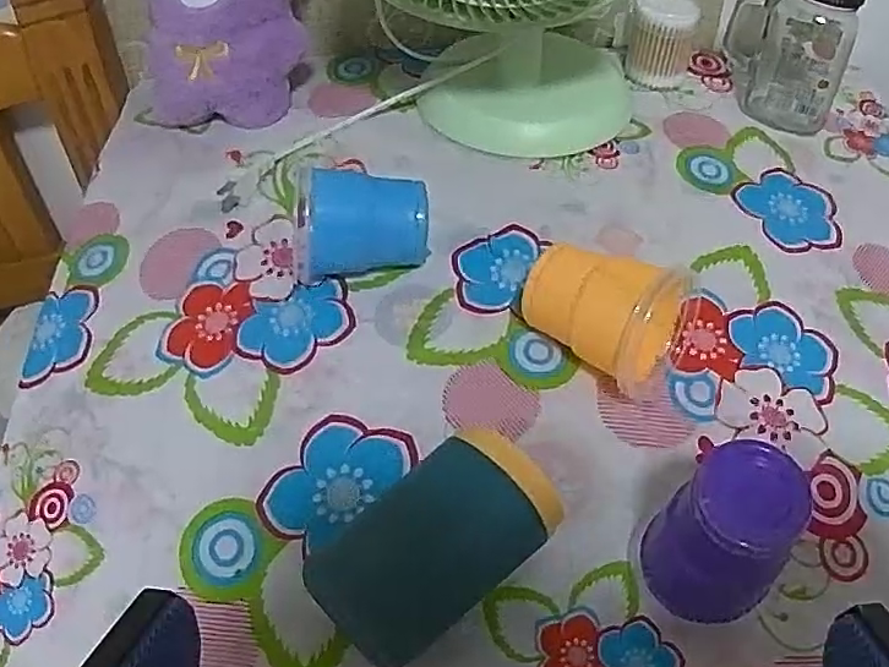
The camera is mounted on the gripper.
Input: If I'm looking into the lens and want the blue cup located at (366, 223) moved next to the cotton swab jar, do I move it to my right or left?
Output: Left
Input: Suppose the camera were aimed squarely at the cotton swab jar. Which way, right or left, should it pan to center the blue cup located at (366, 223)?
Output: Left
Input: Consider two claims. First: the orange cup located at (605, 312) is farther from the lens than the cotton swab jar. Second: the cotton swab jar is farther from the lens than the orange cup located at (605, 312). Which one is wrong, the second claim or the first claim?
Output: The first claim
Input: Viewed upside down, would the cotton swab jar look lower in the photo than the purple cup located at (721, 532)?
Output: Yes
